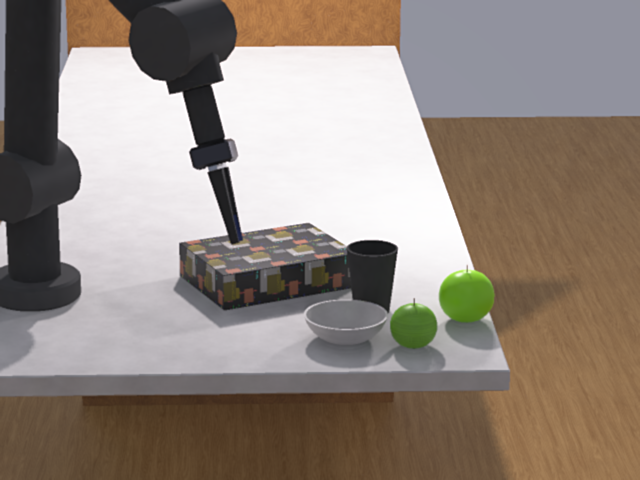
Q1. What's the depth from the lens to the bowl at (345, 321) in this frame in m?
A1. ~2.54 m

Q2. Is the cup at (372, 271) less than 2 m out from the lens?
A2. no

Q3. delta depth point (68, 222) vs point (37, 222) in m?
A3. ~0.40 m

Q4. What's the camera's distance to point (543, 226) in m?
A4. ~5.86 m

